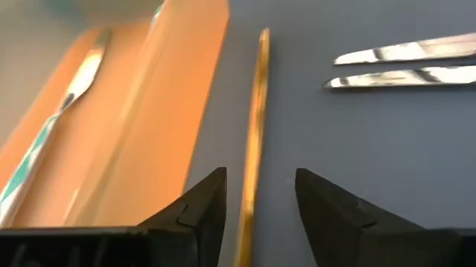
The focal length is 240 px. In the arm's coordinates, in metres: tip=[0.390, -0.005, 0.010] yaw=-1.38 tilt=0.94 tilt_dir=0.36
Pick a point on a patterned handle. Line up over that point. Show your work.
Patterned handle: pixel (15, 188)
Going straight down, the gripper lands at: (266, 188)
Error right in the picture ~ -0.153 m
Error up in the picture ~ 0.008 m
Picture right, in the arm's axes = (cos(yaw), sin(yaw)) = (cos(-1.38), sin(-1.38)) = (0.190, -0.982)
Picture up, in the arm's axes = (-sin(yaw), cos(yaw)) = (0.982, 0.190)
Move = error right * picture right + error up * picture up = -0.153 * (0.190, -0.982) + 0.008 * (0.982, 0.190) = (-0.021, 0.152) m
Goal = tip + move = (0.390, -0.005) + (-0.021, 0.152) = (0.369, 0.147) m
Length of the move = sqrt((-0.021)**2 + 0.152**2) = 0.153 m
Already lined up (within 0.02 m)? 0.153 >= 0.02, so no
